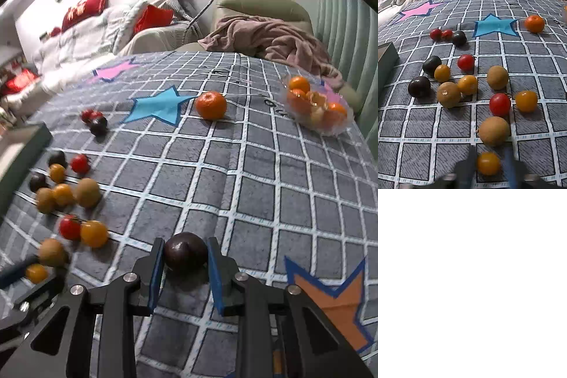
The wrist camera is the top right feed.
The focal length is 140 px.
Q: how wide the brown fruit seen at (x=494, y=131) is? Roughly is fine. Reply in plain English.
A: The brown fruit seen at (x=494, y=131): about 1 inch.
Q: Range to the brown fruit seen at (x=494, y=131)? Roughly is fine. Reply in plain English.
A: Around 5 inches.
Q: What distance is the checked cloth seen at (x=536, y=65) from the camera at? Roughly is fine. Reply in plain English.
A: Looks like 7 inches.
